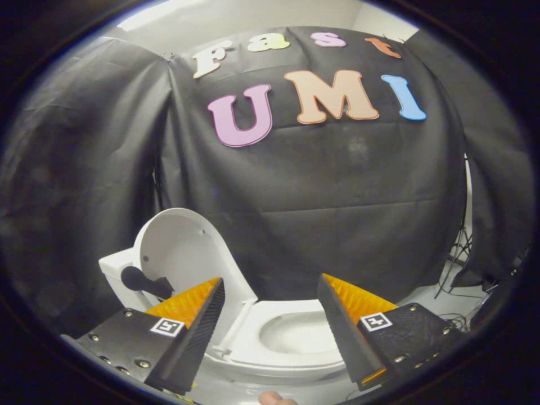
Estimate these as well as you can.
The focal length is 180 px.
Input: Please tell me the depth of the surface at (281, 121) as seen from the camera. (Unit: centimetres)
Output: 68.7 centimetres.
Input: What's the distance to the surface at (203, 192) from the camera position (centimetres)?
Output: 81.0 centimetres.
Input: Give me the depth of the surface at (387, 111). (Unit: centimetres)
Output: 56.1 centimetres.
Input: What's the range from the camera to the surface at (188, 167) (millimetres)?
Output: 820 millimetres.
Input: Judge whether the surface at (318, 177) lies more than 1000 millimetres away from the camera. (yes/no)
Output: No.
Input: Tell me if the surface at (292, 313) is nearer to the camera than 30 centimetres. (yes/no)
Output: No.
